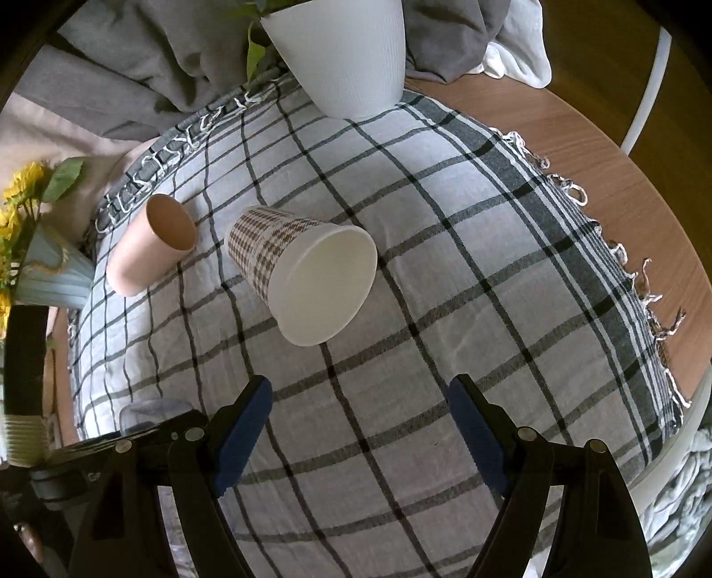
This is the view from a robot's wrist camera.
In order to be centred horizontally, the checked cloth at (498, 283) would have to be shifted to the left.
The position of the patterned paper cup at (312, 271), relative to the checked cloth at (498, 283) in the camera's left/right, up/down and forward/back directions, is 115mm left, 3mm up and 29mm back.
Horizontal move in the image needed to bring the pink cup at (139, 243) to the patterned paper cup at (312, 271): right.
